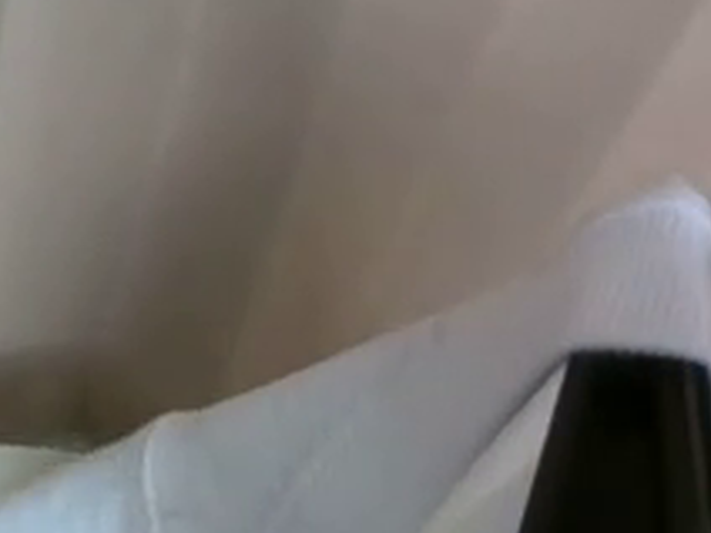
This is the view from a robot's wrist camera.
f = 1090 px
How far away from the viewer does pixel (588, 182) sit?
Options: 71 cm | 107 cm
=> 71 cm
How far does the camera sit from pixel (1, 380)?
Options: 67 cm | 104 cm
=> 104 cm
What is the depth value of pixel (152, 28)?
Options: 17 cm | 71 cm | 9 cm | 35 cm
=> 71 cm
Work out how far pixel (229, 253) is from pixel (152, 28).
Options: 12 cm | 5 cm | 20 cm | 8 cm
=> 20 cm
